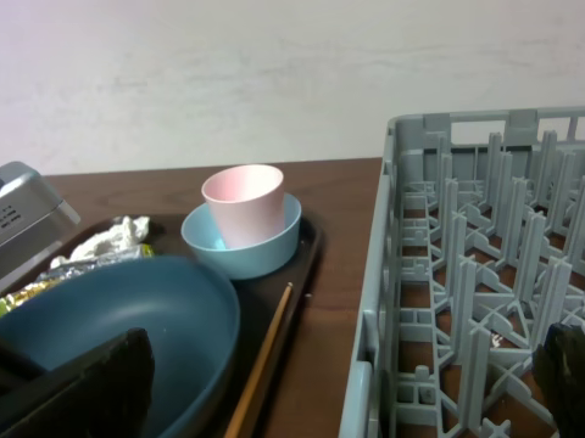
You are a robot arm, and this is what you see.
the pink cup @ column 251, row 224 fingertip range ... 27.3 centimeters
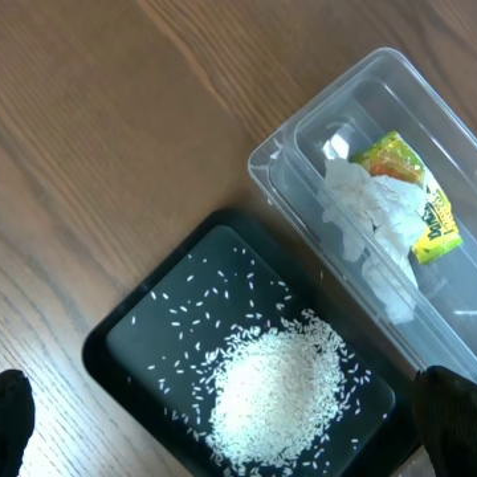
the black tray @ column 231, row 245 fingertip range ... 31.9 centimeters
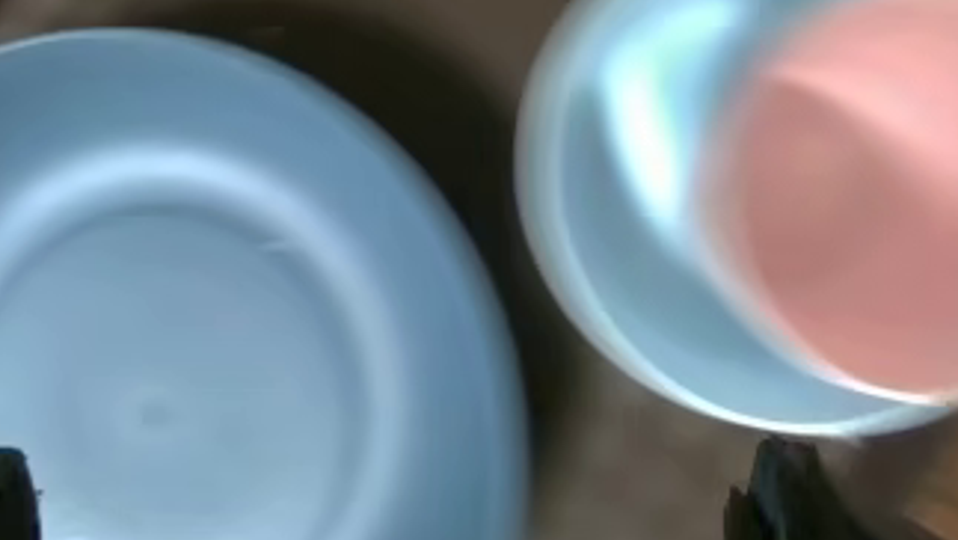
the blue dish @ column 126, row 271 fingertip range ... 20.2 centimeters
